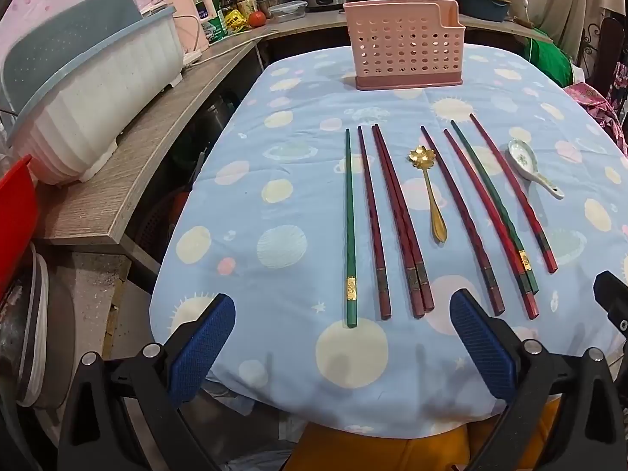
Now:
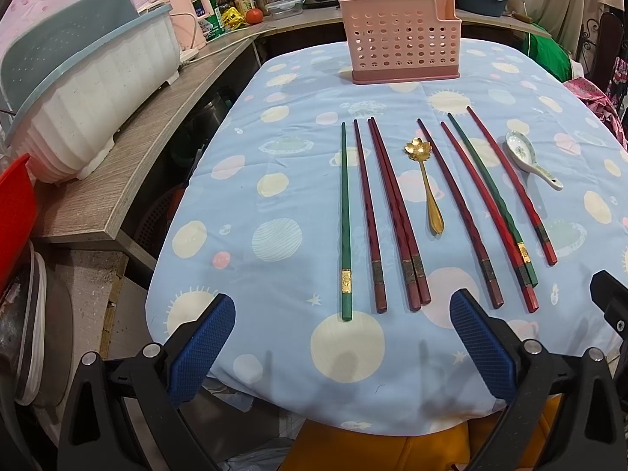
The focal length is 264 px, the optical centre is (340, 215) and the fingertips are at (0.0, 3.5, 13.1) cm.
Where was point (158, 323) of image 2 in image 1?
[162, 327]
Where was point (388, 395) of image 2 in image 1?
[388, 398]
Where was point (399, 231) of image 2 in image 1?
[403, 238]
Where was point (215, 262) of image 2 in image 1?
[220, 268]
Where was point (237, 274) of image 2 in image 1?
[241, 281]
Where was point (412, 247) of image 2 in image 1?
[416, 255]
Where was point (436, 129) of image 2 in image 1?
[439, 137]
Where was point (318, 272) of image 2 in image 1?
[322, 279]
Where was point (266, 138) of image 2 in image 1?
[270, 144]
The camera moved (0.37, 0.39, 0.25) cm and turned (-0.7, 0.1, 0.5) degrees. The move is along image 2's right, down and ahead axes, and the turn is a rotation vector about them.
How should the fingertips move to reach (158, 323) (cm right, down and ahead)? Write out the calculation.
Match in image 1: (162, 327)
Lens distortion: too large to triangulate
Estimated depth ~ 19.5 cm
Right of the camera ~ -17.6 cm
Down from the camera ~ 10.4 cm
From the fingertips = (right, down, depth) - fingertips = (-17.6, 10.4, 19.5) - (0.0, 3.5, 13.1) = (-17.6, 6.9, 6.4) cm
Is that point where the fingertips would close? no
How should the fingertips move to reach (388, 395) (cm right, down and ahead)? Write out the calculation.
Match in image 1: (388, 398)
Lens distortion: too large to triangulate
Estimated depth ~ 14.4 cm
Right of the camera ~ 3.2 cm
Down from the camera ~ 12.0 cm
From the fingertips = (right, down, depth) - fingertips = (3.2, 12.0, 14.4) - (0.0, 3.5, 13.1) = (3.2, 8.5, 1.3) cm
Is that point where the fingertips would close? no
